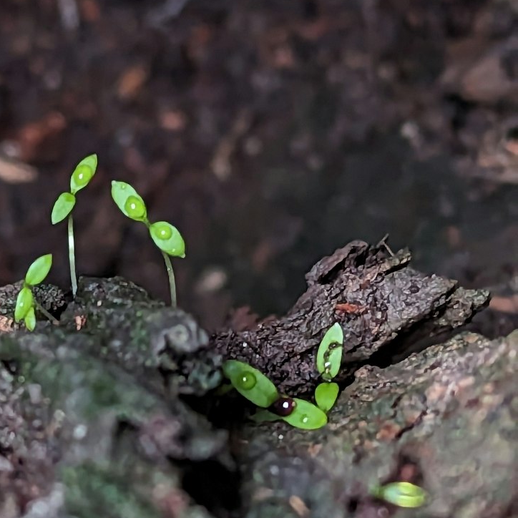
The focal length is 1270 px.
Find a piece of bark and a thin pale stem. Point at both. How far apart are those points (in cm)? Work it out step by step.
Piece of bark: at (361, 313), depth ≈ 9.6 cm
Thin pale stem: at (72, 256), depth ≈ 9.2 cm
Offset across the image ≈ 2.2 cm
Depth offset = 9.6 - 9.2 = 0.4 cm
Total distance = sqrt(offset across the image^2 + depth offset^2) = sqrt(2.2^2 + 0.4^2) = 2.2 cm
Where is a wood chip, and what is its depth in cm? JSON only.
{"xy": [8, 169], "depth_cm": 15.9}
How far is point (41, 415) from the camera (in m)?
0.080
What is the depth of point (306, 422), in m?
0.085
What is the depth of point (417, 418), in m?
0.082
